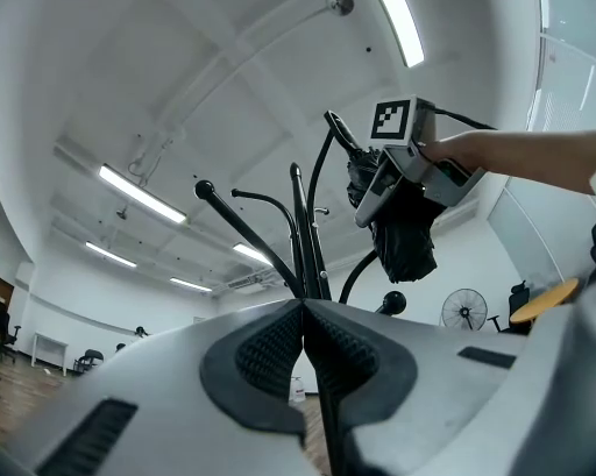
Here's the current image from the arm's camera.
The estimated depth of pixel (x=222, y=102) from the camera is 1.8 metres.
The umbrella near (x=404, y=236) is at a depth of 0.2 metres.
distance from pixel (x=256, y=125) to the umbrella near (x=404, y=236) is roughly 2.6 metres
